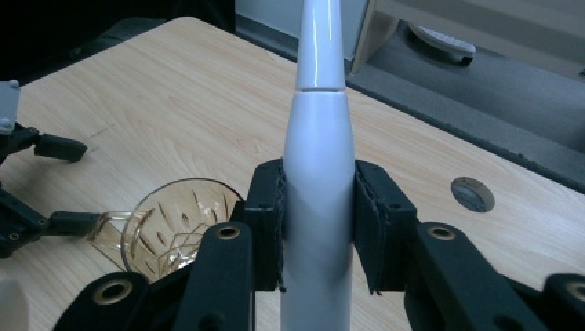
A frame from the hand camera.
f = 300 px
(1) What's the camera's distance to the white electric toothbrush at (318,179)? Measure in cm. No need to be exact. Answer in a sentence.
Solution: The white electric toothbrush at (318,179) sits 9 centimetres from the camera.
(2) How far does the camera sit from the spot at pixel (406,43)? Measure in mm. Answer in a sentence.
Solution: Relative to the camera, the spot at pixel (406,43) sits at a depth of 1718 millimetres.
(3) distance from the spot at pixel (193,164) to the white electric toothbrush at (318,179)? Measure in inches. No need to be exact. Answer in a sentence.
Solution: Going straight from the spot at pixel (193,164) to the white electric toothbrush at (318,179) covers 11 inches.
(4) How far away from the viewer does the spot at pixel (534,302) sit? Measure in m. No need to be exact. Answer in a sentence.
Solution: Seen from the camera, the spot at pixel (534,302) lies at a depth of 0.06 metres.
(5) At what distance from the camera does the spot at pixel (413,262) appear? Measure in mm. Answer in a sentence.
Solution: Measured from the camera, the spot at pixel (413,262) is 73 millimetres away.
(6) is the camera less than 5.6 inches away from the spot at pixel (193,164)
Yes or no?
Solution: No.
